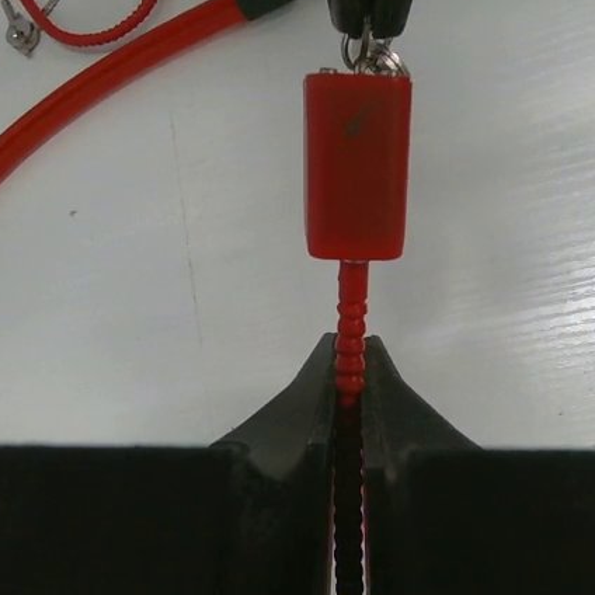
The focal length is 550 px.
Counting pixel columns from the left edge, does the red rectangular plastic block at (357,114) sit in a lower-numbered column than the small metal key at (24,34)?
no
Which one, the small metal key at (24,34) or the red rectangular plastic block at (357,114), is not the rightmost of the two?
the small metal key
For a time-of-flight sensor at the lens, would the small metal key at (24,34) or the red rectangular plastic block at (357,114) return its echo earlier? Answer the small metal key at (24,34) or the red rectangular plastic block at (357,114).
the red rectangular plastic block
